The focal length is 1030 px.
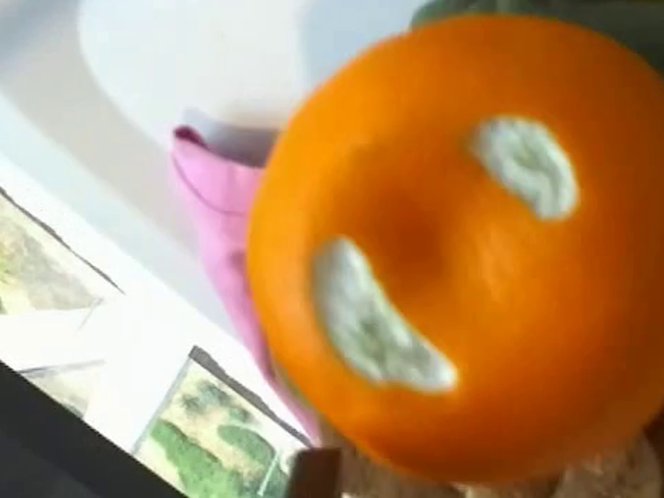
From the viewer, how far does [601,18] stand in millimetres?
169

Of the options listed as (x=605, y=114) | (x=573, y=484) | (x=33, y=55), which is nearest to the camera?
(x=605, y=114)

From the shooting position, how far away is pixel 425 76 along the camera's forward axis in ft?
0.464

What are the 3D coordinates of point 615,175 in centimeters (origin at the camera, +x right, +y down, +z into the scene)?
(3.7, -1.0, 13.2)

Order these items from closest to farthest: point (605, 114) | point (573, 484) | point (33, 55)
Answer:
point (605, 114) → point (573, 484) → point (33, 55)

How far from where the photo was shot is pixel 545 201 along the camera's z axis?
13.3cm

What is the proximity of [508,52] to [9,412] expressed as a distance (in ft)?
3.261

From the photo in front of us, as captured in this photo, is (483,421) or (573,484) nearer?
(483,421)

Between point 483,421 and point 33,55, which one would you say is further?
point 33,55

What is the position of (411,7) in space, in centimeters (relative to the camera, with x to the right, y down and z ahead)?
(1.8, -5.4, 23.7)

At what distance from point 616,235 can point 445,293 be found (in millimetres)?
24

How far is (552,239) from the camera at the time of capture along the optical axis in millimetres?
132

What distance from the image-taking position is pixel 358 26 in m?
0.245

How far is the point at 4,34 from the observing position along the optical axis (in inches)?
10.90

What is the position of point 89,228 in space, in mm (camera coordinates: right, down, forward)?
(-70, -5, 311)

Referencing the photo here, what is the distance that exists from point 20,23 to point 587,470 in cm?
17.9

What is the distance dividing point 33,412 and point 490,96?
99.9cm

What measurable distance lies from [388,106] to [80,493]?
999 millimetres

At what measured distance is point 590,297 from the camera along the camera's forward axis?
0.430ft

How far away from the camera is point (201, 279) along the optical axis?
312mm

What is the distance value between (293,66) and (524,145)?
5.19 inches

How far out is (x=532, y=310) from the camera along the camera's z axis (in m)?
0.132
